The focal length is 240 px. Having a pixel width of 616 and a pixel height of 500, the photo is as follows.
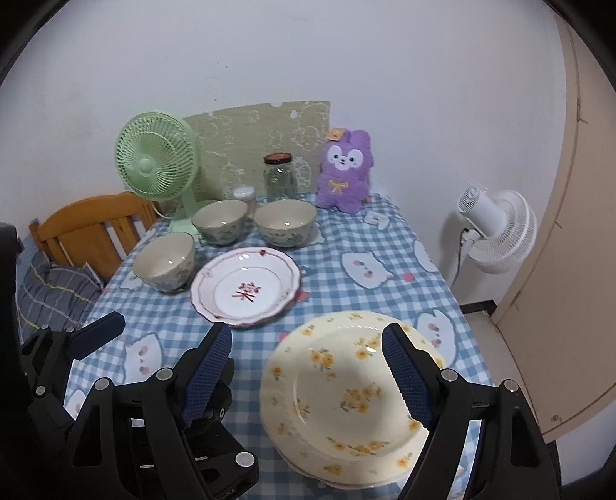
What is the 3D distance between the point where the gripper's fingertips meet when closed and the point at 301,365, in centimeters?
14.4

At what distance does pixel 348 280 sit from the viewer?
40.2cm

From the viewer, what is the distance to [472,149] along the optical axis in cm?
58.0

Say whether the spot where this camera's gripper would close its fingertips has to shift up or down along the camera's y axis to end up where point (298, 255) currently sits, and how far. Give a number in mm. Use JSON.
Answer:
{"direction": "up", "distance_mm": 54}

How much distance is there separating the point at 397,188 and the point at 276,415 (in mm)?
701

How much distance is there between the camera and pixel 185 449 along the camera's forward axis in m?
0.042

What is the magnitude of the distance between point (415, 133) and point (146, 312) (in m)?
0.804

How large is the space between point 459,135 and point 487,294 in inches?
38.12

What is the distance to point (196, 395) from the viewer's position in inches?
2.80

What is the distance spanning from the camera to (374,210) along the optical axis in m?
0.602

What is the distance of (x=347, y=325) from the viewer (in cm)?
27.9

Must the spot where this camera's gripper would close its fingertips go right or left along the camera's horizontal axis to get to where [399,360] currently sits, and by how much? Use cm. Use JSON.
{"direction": "right", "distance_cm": 3.8}

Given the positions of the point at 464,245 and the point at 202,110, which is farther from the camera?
the point at 464,245

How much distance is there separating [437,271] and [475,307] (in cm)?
108.4

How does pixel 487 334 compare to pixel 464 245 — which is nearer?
pixel 464 245

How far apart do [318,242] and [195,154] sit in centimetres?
32.3

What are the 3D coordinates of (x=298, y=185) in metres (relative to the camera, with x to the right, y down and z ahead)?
(-0.025, -0.233, 0.674)

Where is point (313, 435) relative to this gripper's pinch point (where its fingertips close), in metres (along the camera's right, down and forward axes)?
(0.006, 0.132, 0.059)

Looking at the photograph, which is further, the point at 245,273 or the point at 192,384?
the point at 245,273

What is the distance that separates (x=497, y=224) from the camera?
0.531m

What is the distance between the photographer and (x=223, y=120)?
0.533m

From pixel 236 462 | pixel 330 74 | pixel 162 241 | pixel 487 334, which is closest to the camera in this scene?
pixel 236 462

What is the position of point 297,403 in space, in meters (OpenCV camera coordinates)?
(-0.010, 0.146, 0.218)

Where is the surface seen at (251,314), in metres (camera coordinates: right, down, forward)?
(-0.084, 0.075, 0.347)

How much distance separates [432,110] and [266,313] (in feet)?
2.305

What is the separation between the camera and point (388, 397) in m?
0.229

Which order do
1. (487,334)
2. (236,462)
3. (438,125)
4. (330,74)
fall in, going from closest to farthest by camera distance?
(236,462), (330,74), (438,125), (487,334)
